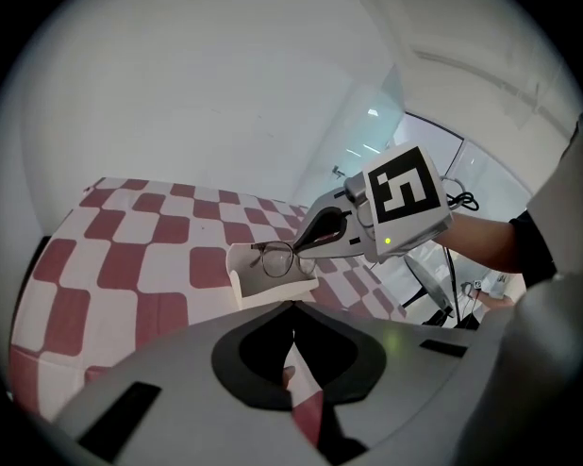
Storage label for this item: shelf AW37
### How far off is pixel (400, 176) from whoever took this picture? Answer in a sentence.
The distance between the lens and pixel (400, 176) is 0.093 metres.

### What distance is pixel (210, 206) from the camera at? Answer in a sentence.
From the lens, pixel (210, 206) is about 0.339 metres away.

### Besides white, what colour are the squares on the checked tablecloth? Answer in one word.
Red

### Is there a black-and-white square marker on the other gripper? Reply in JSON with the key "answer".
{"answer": "yes"}

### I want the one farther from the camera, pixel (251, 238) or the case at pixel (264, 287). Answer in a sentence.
Of pixel (251, 238) and the case at pixel (264, 287), the camera is farther from pixel (251, 238).

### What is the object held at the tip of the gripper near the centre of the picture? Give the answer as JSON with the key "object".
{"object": "eyeglasses"}

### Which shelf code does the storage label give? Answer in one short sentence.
The label gives shelf AW37.

